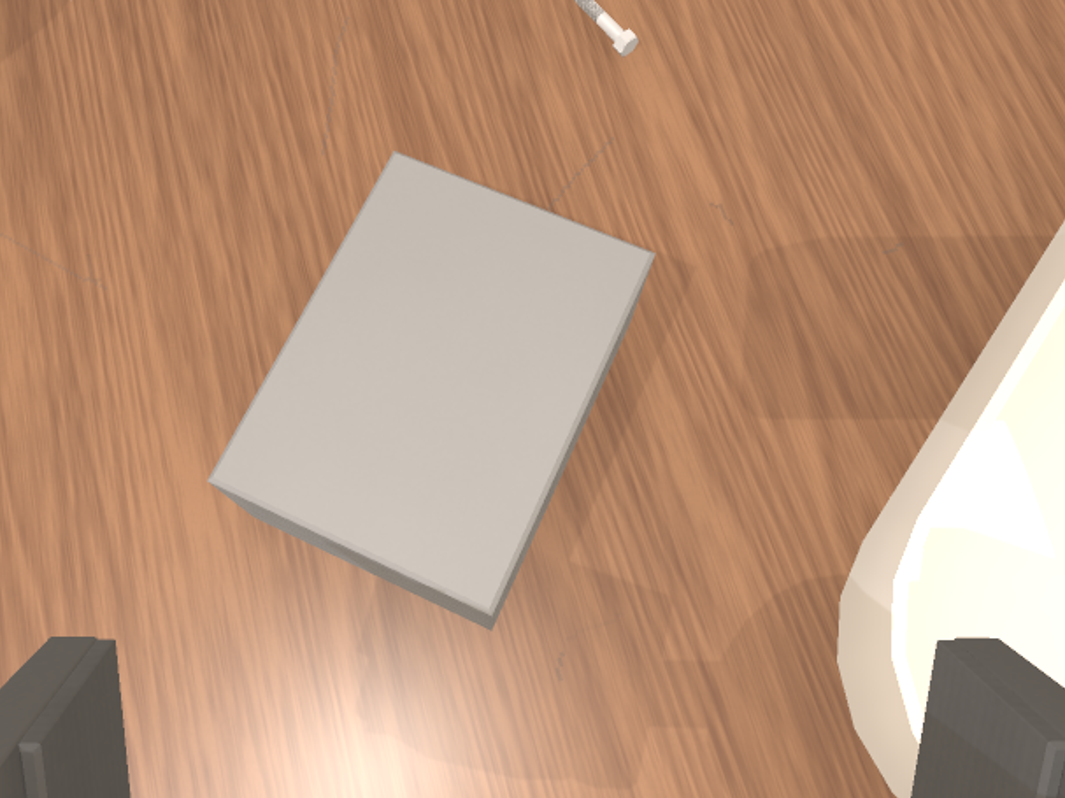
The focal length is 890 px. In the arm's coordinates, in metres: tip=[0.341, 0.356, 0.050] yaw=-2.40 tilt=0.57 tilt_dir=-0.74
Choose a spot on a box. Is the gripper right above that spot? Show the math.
Box: pixel (436, 386)
Where the gripper would land: (514, 719)
Error right in the picture ≈ -0.012 m
Error up in the picture ≈ 0.050 m
Picture right, in the arm's axes = (cos(yaw), sin(yaw)) = (cos(-2.40), sin(-2.40)) = (-0.737, -0.675)
Picture up, in the arm's axes = (-sin(yaw), cos(yaw)) = (0.675, -0.737)
Move = error right · picture right + error up · picture up = -0.012 · (-0.737, -0.675) + 0.050 · (0.675, -0.737) = (0.043, -0.029) m
Goal = tip + move = (0.341, 0.356) + (0.043, -0.029) = (0.384, 0.327) m
Distance to move = √(0.043² + (-0.029)²) = 0.052 m
Lined up (within 0.02 m)? 0.052 ≥ 0.02, so no
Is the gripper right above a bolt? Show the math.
Bolt: pixel (609, 27)
Where the gripper would land: (514, 719)
Error right in the picture ≈ 0.023 m
Error up in the picture ≈ 0.143 m
Picture right, in the arm's axes = (cos(yaw), sin(yaw)) = (cos(-2.40), sin(-2.40)) = (-0.737, -0.675)
Picture up, in the arm's axes = (-sin(yaw), cos(yaw)) = (0.675, -0.737)
Move = error right · picture right + error up · picture up = 0.023 · (-0.737, -0.675) + 0.143 · (0.675, -0.737) = (0.080, -0.121) m
Goal = tip + move = (0.341, 0.356) + (0.080, -0.121) = (0.421, 0.235) m
Distance to move = √(0.080² + (-0.121)²) = 0.145 m
Lined up (within 0.02 m)? 0.145 ≥ 0.02, so no
